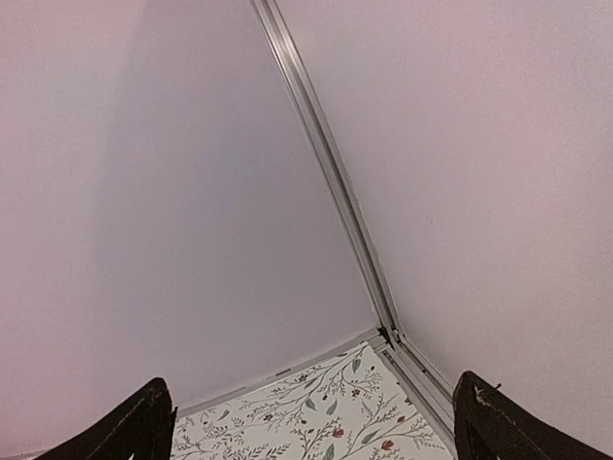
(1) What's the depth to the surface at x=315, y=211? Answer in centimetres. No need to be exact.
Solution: 53
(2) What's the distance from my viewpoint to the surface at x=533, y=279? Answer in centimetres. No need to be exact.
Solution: 18
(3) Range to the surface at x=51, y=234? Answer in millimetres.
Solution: 449
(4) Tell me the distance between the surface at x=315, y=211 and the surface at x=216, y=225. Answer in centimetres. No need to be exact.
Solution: 16
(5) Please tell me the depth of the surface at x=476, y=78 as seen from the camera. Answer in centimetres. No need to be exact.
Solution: 16
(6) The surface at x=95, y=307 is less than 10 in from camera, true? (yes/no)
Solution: No
